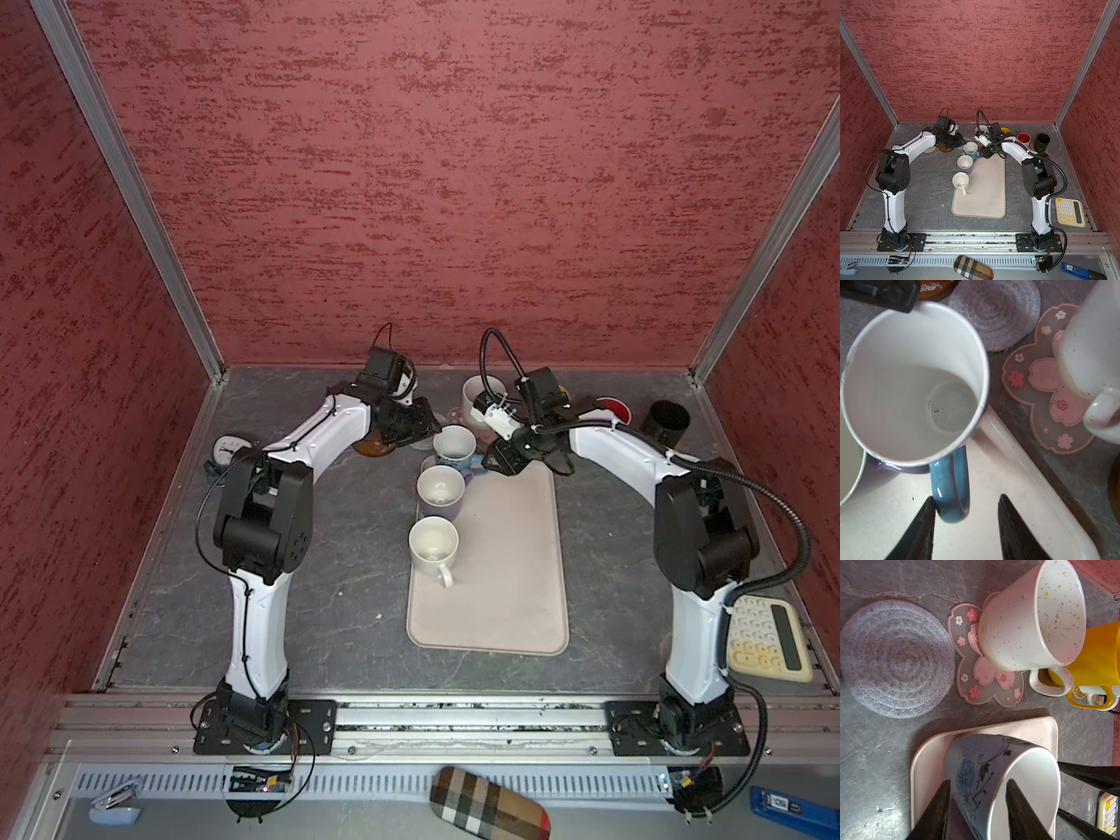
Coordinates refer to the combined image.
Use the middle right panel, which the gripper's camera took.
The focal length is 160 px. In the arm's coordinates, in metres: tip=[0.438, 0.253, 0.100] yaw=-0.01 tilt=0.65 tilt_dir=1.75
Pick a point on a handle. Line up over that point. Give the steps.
Handle: pixel (951, 490)
Going straight down, the gripper lands at: (965, 506)
Gap right in the image ≈ -0.006 m
Gap up in the image ≈ 0.010 m
Image right, in the arm's axes = (cos(yaw), sin(yaw)) = (cos(-0.01), sin(-0.01)) = (1.000, -0.010)
Image up, in the arm's axes = (-sin(yaw), cos(yaw)) = (0.010, 1.000)
Move = gap right * image right + gap up * image up = -0.006 * (1.000, -0.010) + 0.010 * (0.010, 1.000) = (-0.006, 0.010) m
Goal = tip + move = (0.438, 0.253) + (-0.006, 0.010) = (0.432, 0.263) m
Length of the move = sqrt((-0.006)^2 + 0.010^2) = 0.012 m
Already lined up (within 0.02 m)? 0.012 < 0.02, so yes
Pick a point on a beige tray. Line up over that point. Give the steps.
Beige tray: pixel (879, 522)
Going straight down, the gripper lands at: (965, 506)
Gap right in the image ≈ -0.114 m
Gap up in the image ≈ -0.050 m
Image right, in the arm's axes = (cos(yaw), sin(yaw)) = (cos(-0.01), sin(-0.01)) = (1.000, -0.010)
Image up, in the arm's axes = (-sin(yaw), cos(yaw)) = (0.010, 1.000)
Move = gap right * image right + gap up * image up = -0.114 * (1.000, -0.010) + (-0.050) * (0.010, 1.000) = (-0.115, -0.049) m
Goal = tip + move = (0.438, 0.253) + (-0.115, -0.049) = (0.323, 0.204) m
Length of the move = sqrt((-0.115)^2 + (-0.049)^2) = 0.125 m
Already lined up (within 0.02 m)? 0.125 >= 0.02, so no
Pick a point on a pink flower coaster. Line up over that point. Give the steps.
Pink flower coaster: pixel (1044, 381)
Going straight down, the gripper lands at: (965, 506)
Gap right in the image ≈ 0.077 m
Gap up in the image ≈ 0.099 m
Image right, in the arm's axes = (cos(yaw), sin(yaw)) = (cos(-0.01), sin(-0.01)) = (1.000, -0.010)
Image up, in the arm's axes = (-sin(yaw), cos(yaw)) = (0.010, 1.000)
Move = gap right * image right + gap up * image up = 0.077 * (1.000, -0.010) + 0.099 * (0.010, 1.000) = (0.078, 0.098) m
Goal = tip + move = (0.438, 0.253) + (0.078, 0.098) = (0.516, 0.351) m
Length of the move = sqrt(0.078^2 + 0.098^2) = 0.125 m
Already lined up (within 0.02 m)? 0.125 >= 0.02, so no
